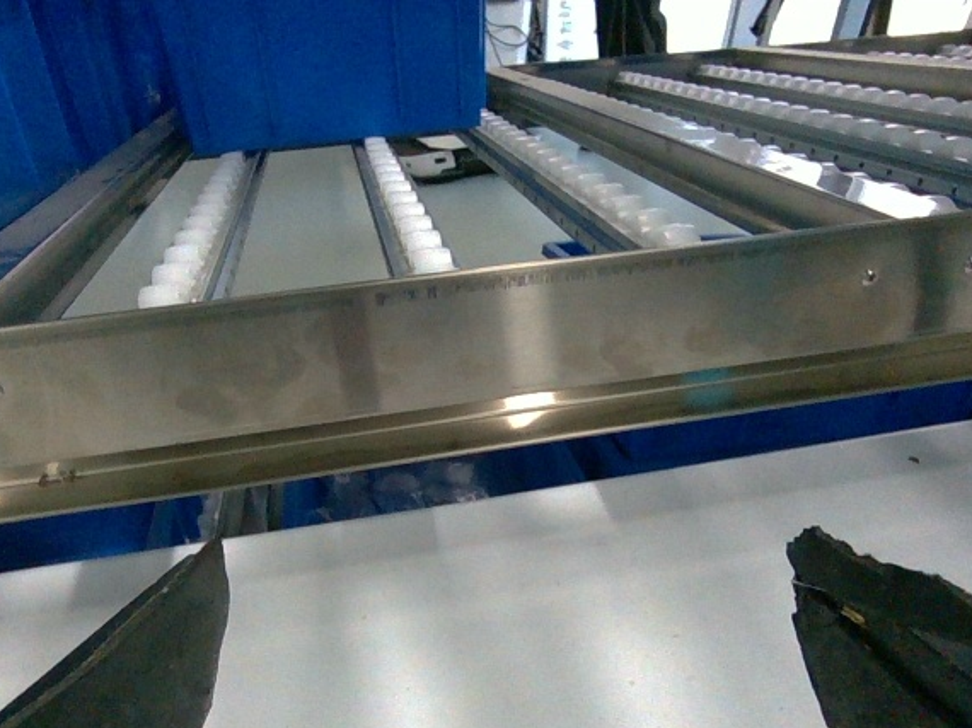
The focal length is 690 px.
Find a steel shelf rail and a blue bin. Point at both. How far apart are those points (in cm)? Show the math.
Steel shelf rail: pixel (40, 418), depth ≈ 29.3 cm
Blue bin: pixel (270, 72), depth ≈ 69.3 cm
Offset in the image plane ≈ 35.5 cm
Depth offset = 69.3 − 29.3 = 40.0 cm
Straight-line distance = √(offset in the image plane² + depth offset²) = √(35.5² + 40.0²) = 53.5 cm
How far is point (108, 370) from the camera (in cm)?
28.6
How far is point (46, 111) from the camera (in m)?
0.573
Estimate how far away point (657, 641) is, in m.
0.355
